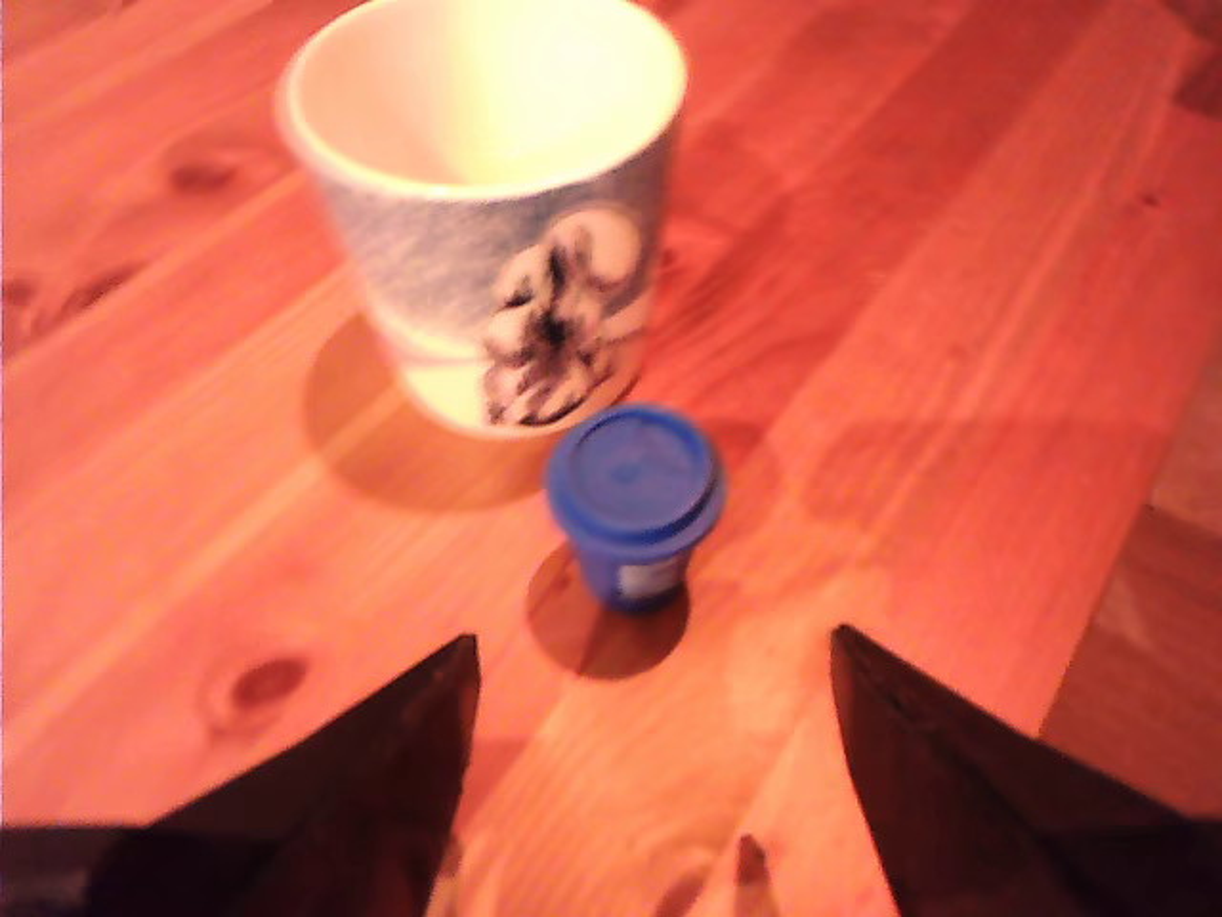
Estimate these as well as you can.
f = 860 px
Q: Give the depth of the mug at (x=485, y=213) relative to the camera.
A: about 16.1 cm
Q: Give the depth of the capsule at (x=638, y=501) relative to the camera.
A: about 16.7 cm
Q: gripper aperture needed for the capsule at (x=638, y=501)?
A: about 3.5 cm
